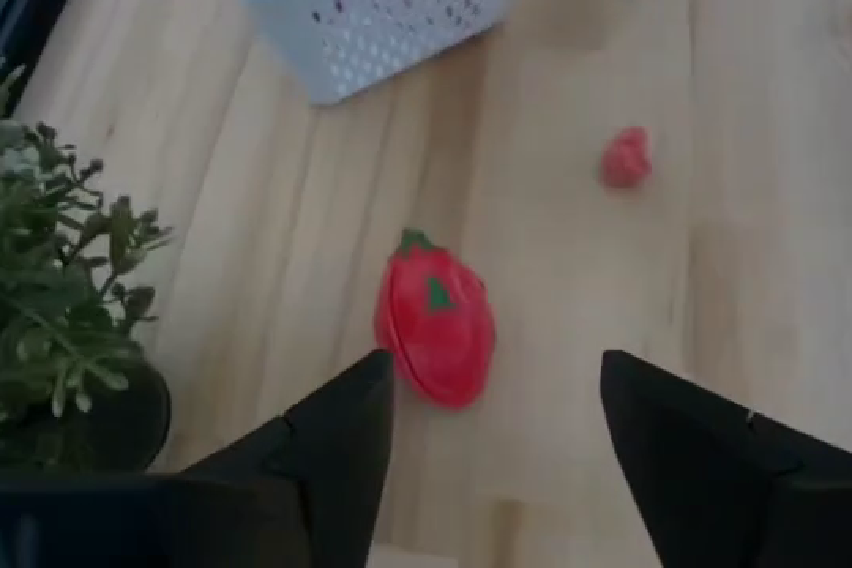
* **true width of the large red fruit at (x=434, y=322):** 0.050 metres
